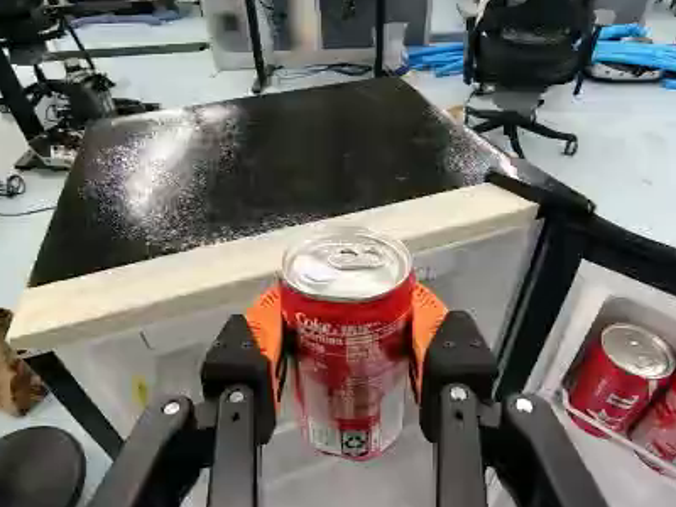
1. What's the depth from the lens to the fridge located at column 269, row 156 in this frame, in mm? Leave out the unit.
461
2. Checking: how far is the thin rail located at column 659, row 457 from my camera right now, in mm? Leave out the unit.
342
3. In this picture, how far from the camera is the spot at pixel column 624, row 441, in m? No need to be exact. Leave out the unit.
0.35
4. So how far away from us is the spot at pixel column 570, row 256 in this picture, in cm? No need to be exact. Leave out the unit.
36
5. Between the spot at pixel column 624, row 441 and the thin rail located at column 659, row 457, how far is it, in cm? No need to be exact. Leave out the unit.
3
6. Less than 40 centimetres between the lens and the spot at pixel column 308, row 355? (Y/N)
Y.
